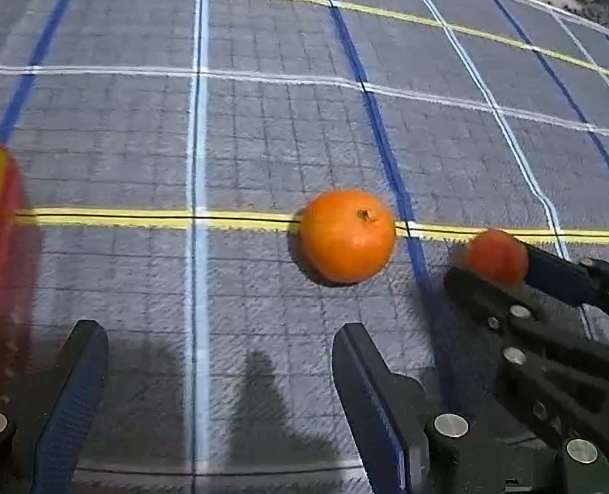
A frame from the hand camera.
<question>Report the depth value at the surface at 60,152. Answer in cm. Format: JSON</question>
<answer>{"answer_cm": 20.6}</answer>
<question>With the surface at 265,420 as zero, what's the depth of the surface at 222,153 in cm? Format: JSON</question>
<answer>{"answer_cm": 6.3}</answer>
<question>From the camera, how far is the surface at 173,243 in cm? Format: JSON</question>
<answer>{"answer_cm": 19.5}</answer>
<question>depth from camera for the surface at 302,262
Answer in cm. Format: JSON</question>
<answer>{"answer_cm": 20.5}</answer>
<question>How much distance separates the camera from the surface at 335,9 in cm? Format: JSON</question>
<answer>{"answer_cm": 33.7}</answer>
